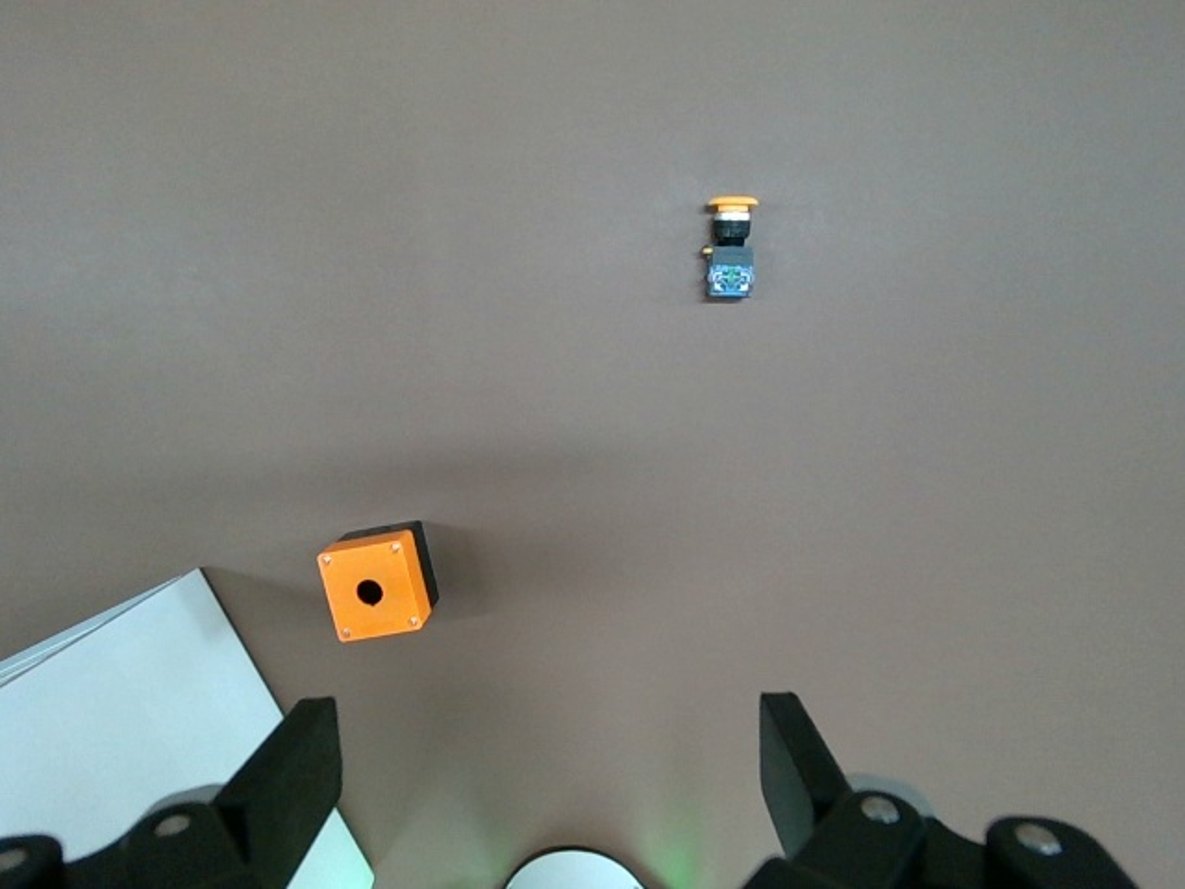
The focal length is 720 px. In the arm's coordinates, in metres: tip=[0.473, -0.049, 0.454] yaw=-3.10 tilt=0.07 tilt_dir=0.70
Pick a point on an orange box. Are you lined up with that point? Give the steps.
Orange box: at (376, 573)
Spot straight below the gripper: (608, 432)
Gap right in the image ~ -0.186 m
Gap up in the image ~ -0.105 m
Image right, in the arm's axes = (cos(yaw), sin(yaw)) = (cos(-3.10), sin(-3.10)) = (-0.999, -0.042)
Image up, in the arm's axes = (-sin(yaw), cos(yaw)) = (0.042, -0.999)
Move = gap right * image right + gap up * image up = -0.186 * (-0.999, -0.042) + (-0.105) * (0.042, -0.999) = (0.181, 0.113) m
New position = tip + move = (0.473, -0.049) + (0.181, 0.113) = (0.654, 0.064) m
Distance to move = sqrt(0.181**2 + 0.113**2) = 0.213 m
Lined up (within 0.02 m)? 0.213 >= 0.02, so no
